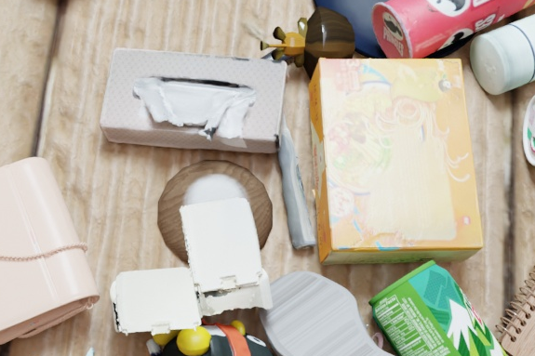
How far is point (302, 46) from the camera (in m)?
0.84
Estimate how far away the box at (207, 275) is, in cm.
73.2
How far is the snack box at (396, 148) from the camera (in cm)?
84.0
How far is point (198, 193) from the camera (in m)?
0.83
